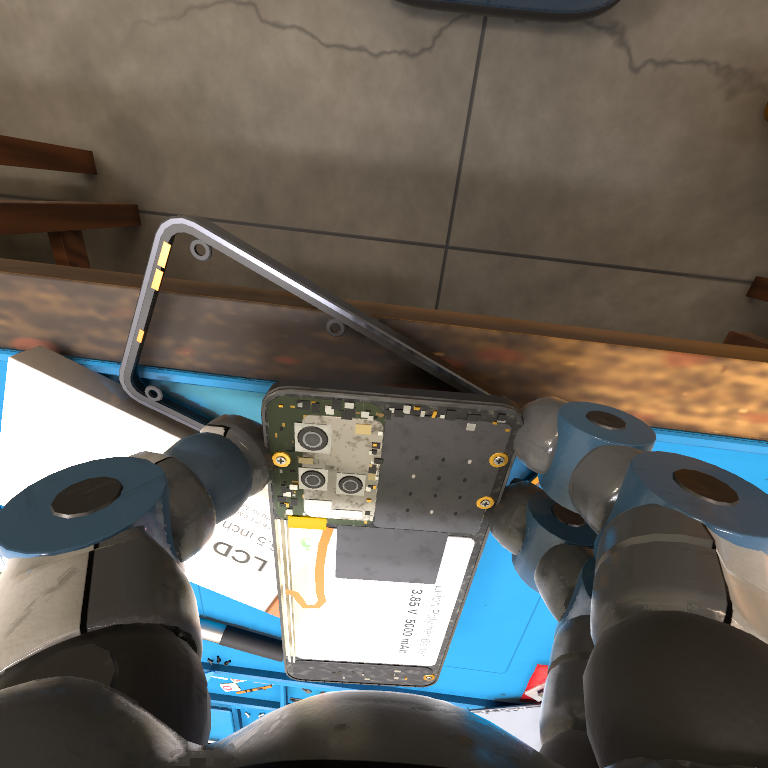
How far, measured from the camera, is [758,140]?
700 mm

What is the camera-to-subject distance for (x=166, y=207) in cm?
82.2

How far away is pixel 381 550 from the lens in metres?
0.122

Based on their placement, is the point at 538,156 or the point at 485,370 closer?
the point at 485,370

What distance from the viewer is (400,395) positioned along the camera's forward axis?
9.4 cm

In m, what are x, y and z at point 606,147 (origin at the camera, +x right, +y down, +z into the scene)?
(0.441, -0.469, 0.721)

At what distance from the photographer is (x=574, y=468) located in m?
0.084

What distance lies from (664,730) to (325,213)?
0.888m

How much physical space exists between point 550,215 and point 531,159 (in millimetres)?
118

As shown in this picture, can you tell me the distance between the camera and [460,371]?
0.435 feet

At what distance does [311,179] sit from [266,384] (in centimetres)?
77.9

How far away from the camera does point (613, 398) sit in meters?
0.141

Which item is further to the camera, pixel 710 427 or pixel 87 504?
pixel 710 427

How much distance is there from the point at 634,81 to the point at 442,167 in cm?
37.0

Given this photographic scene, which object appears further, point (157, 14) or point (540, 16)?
point (157, 14)

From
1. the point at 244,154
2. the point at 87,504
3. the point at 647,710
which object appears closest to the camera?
the point at 647,710

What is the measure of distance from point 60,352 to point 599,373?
0.214 meters

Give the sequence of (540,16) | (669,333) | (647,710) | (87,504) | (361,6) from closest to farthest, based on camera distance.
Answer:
(647,710) → (87,504) → (540,16) → (361,6) → (669,333)

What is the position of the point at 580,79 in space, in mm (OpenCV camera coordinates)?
(367, -568, 678)

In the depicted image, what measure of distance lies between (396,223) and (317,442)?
0.800m

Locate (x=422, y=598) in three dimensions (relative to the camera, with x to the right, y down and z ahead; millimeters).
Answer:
(14, 80, 135)

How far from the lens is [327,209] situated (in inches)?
31.59

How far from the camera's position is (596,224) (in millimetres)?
781
